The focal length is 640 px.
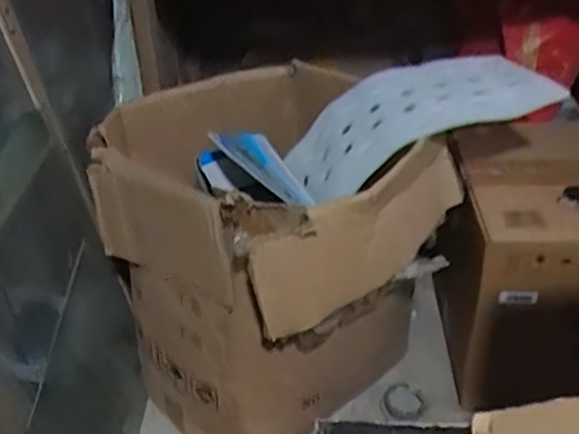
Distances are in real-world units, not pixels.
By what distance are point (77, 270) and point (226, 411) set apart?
29.7 cm

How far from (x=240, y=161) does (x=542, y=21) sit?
691 mm

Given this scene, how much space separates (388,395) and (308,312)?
1.349 ft

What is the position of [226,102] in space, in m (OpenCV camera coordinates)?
(-0.102, -0.185, 1.032)

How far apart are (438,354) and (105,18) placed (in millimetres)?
881

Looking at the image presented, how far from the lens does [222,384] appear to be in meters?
0.879

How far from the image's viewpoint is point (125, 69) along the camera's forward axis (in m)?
1.216

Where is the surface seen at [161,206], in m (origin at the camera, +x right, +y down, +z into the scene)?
(-0.170, -0.014, 0.845)

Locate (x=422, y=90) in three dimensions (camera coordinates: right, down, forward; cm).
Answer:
(18.4, -17.6, 89.8)

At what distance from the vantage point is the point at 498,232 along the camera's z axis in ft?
2.800

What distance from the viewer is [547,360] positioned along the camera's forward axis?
0.936 m

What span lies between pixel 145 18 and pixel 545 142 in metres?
0.698

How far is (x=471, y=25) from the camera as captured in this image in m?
1.214

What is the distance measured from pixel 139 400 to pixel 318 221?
21.34 inches

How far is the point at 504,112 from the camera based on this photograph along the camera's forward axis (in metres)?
0.856

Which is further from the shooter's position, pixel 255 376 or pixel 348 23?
pixel 348 23

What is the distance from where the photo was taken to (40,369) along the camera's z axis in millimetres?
840

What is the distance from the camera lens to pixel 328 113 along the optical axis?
3.165ft

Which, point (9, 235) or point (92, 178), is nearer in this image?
point (9, 235)

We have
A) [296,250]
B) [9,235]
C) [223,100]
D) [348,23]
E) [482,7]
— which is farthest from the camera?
[348,23]

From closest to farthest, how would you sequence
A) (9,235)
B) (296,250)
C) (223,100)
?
(296,250) < (9,235) < (223,100)

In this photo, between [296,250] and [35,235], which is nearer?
[296,250]

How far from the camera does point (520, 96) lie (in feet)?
2.812
